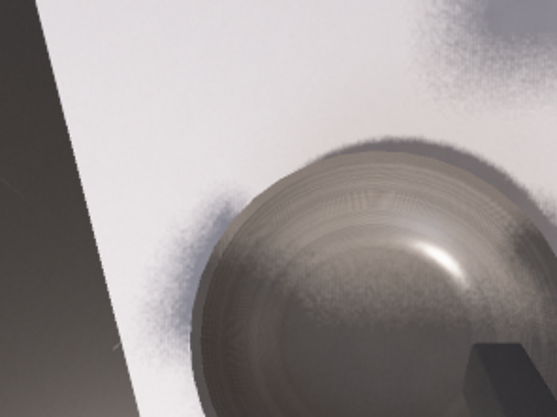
In three-dimensional space, how far apart are the bowl seen at (x=373, y=339) and the surface at (x=510, y=91)?
Answer: 3.7 in
Based on this photo, what's the distance between the surface at (x=433, y=209) and the surface at (x=38, y=85)?
Answer: 5.5 in
Compare the surface at (x=38, y=85) with the bowl seen at (x=373, y=339): which one is closer to the camera?
Answer: the bowl seen at (x=373, y=339)
Does the camera see the surface at (x=40, y=98) from a shorter distance than the surface at (x=431, y=314)? Write 1 for yes and 0 for no.
Answer: 0
